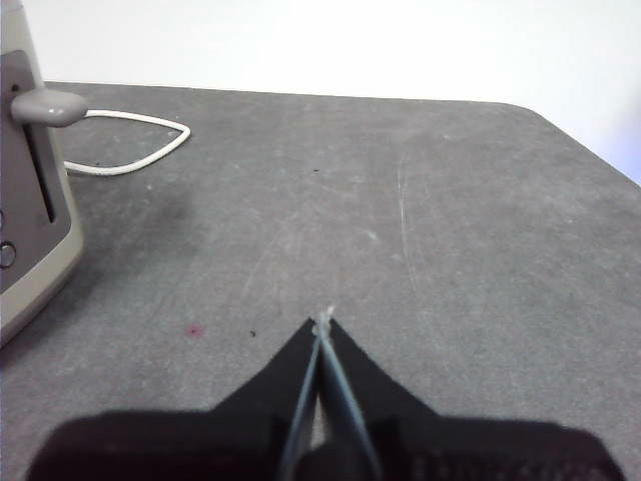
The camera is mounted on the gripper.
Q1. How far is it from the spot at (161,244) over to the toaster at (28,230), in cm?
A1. 11.4

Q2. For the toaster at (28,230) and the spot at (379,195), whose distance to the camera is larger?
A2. spot at (379,195)

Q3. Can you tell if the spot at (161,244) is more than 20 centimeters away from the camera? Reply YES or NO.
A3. YES

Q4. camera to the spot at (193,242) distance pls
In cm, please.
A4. 36.4

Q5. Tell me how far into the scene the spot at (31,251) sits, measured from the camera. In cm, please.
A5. 25.3

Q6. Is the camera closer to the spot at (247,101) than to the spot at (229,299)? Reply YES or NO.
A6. NO

